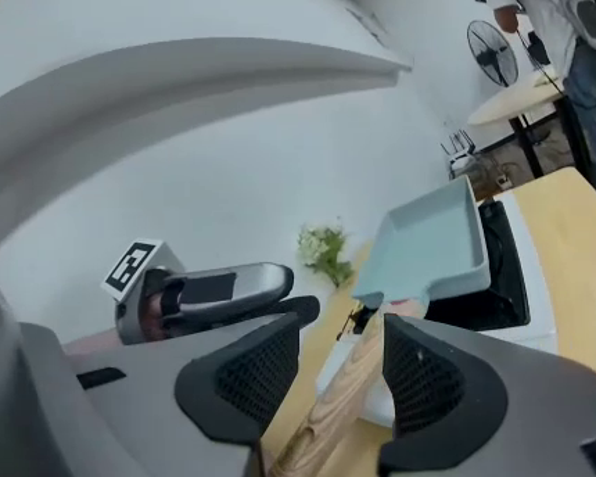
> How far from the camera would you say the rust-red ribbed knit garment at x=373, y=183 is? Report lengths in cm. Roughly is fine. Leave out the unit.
Not visible
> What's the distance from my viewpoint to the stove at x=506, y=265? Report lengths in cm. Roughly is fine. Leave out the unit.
16
